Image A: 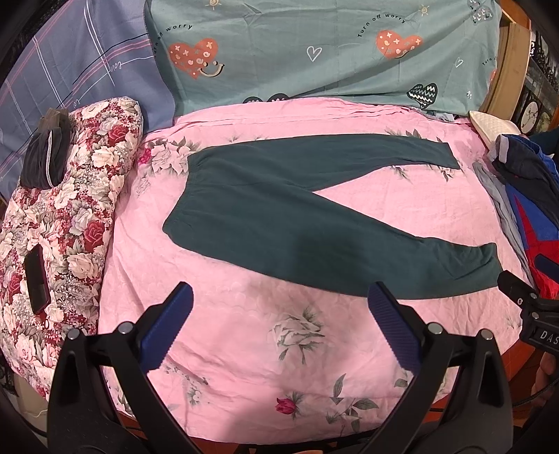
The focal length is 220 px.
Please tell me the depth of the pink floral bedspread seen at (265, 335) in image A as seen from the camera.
27.4 cm
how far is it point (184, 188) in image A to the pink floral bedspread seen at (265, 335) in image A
34.1 cm
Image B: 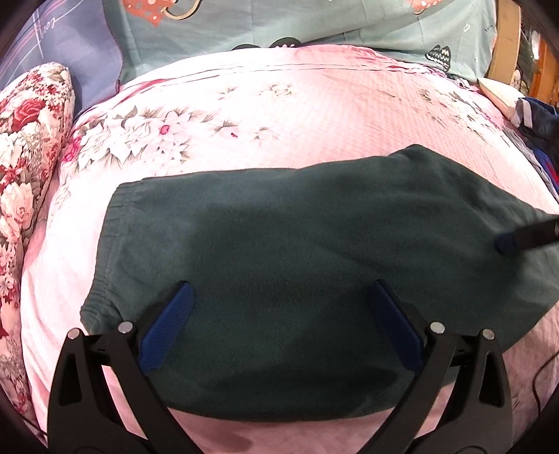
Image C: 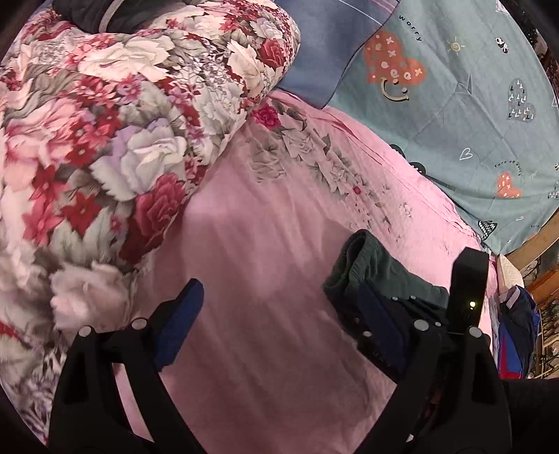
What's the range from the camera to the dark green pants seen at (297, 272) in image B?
10.2 cm
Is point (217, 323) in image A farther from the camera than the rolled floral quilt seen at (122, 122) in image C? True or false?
True
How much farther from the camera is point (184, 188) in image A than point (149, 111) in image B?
21.4 cm
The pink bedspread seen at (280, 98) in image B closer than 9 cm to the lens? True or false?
False
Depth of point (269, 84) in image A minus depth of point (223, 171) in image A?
9.9 cm
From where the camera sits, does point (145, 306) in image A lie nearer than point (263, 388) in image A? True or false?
False
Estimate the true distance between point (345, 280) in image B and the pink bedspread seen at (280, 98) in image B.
21.6 cm
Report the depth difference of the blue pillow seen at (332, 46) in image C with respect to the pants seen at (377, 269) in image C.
6.8 cm
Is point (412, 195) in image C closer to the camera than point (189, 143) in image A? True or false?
True
